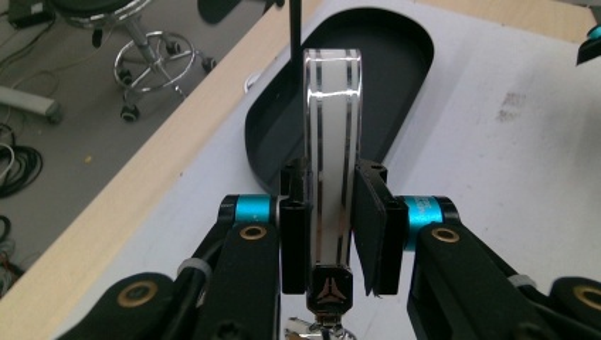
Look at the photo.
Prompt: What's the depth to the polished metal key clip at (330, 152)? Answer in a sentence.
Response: I'd say 3.6 inches.

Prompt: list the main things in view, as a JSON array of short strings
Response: ["black gripper", "white and silver key strap", "metal clip", "black tray", "white tabletop with wooden edge", "wheeled stool", "cables on floor"]

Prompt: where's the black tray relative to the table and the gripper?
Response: The black tray is on the white tabletop, behind the gripper jaws.

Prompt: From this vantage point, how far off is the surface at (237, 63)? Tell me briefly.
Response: 17.6 inches, roughly.

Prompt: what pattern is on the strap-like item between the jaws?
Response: It is white with shiny silver stripes running lengthwise along it.

